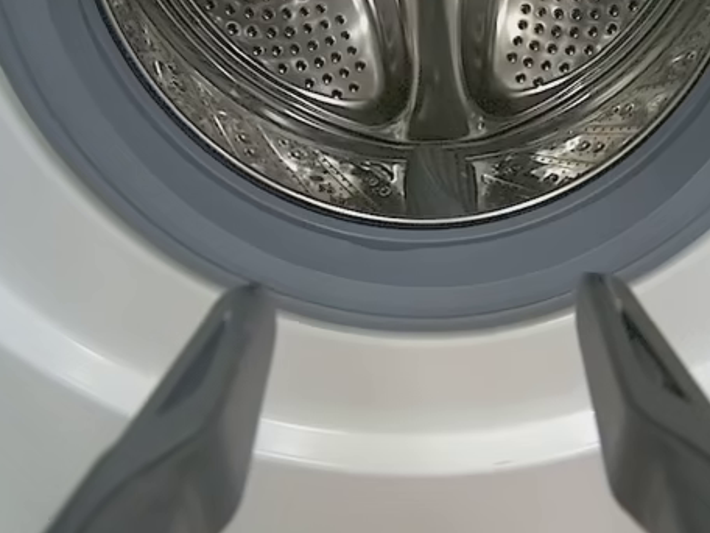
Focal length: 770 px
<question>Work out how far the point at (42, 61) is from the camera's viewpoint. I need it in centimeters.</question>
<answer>27 centimeters</answer>
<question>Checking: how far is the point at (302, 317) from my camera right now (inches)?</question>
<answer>14 inches</answer>
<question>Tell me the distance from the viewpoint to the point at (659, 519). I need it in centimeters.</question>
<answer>8 centimeters</answer>
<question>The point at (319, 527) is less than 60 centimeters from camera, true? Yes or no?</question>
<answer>yes</answer>
